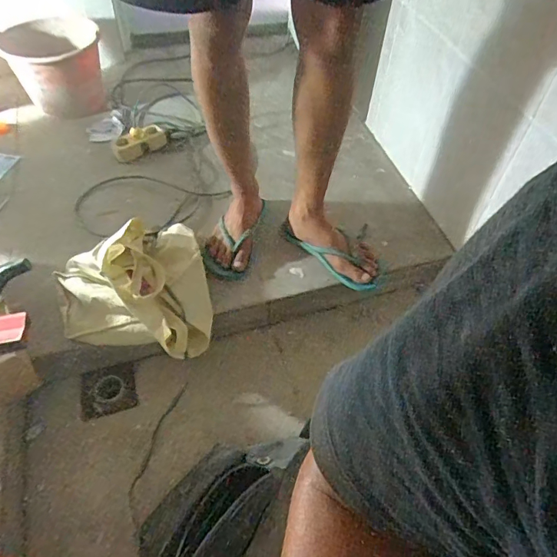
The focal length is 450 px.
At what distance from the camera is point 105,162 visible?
1156 mm

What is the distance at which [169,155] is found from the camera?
3.922 ft

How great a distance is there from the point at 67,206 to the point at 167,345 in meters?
0.50

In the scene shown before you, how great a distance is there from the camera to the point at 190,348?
0.85 meters

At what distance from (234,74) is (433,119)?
23.38 inches

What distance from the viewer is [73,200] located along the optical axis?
3.604ft

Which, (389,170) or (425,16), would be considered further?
(389,170)

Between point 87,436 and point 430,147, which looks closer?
point 87,436

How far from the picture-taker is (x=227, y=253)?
96.9cm

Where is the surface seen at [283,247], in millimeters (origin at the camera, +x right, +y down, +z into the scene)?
(10, -70, 1004)

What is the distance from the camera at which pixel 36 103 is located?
1330 millimetres

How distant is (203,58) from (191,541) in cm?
75.3

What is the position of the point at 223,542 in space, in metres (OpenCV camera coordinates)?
(-0.082, 0.394, 0.674)

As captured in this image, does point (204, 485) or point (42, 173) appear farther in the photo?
point (42, 173)

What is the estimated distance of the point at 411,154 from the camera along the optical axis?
126.6 cm

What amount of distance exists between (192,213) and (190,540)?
2.205ft

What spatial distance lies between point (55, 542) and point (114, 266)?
0.47 m

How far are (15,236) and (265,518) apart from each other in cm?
84.4

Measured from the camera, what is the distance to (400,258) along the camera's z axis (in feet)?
3.26

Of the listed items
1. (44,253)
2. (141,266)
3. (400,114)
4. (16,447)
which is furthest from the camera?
(400,114)

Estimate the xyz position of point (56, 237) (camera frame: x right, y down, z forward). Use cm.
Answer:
(-51.5, -9.5, 104.2)

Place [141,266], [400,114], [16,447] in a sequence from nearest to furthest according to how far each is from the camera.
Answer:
1. [16,447]
2. [141,266]
3. [400,114]

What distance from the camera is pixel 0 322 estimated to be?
26.82 inches
